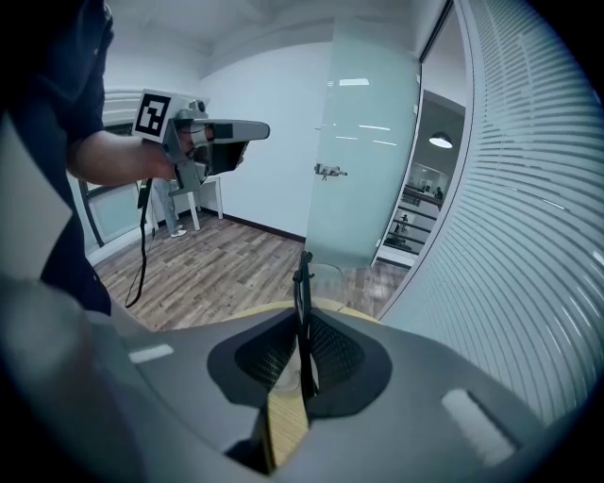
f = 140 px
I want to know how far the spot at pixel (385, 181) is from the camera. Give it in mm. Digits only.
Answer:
1142
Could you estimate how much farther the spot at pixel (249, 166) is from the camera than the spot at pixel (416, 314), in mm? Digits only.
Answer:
1253
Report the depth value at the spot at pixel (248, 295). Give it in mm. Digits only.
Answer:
1154
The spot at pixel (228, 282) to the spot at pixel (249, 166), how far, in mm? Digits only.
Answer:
1497
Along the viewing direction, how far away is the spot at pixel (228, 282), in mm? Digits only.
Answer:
1229
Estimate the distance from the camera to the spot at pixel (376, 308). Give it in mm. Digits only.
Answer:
1182
